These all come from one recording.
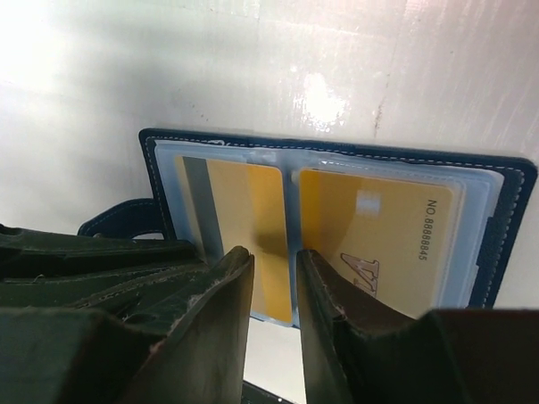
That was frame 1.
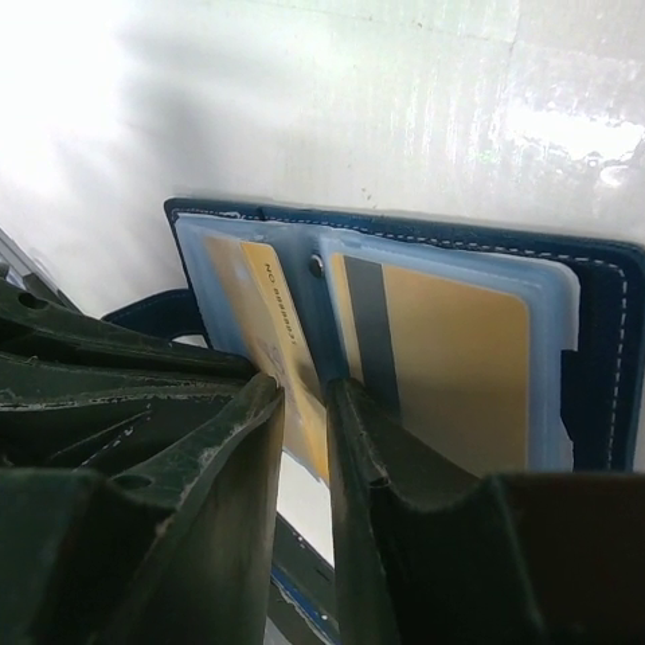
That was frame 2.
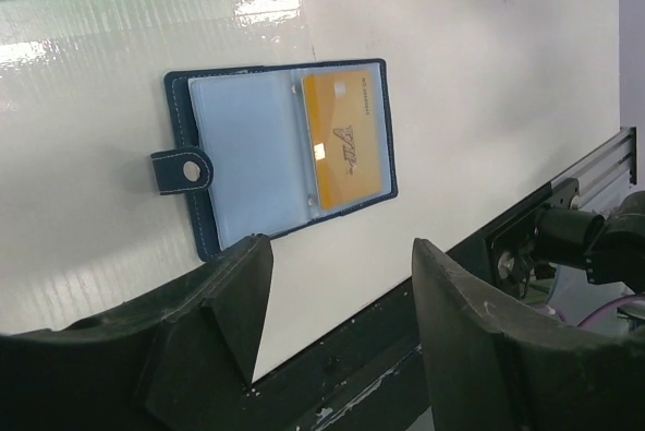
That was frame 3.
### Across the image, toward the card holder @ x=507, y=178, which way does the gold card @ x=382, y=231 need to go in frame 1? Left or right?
right

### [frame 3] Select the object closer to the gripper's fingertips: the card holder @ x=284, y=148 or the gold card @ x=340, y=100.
the card holder

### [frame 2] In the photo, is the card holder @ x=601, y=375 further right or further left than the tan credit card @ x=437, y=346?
right

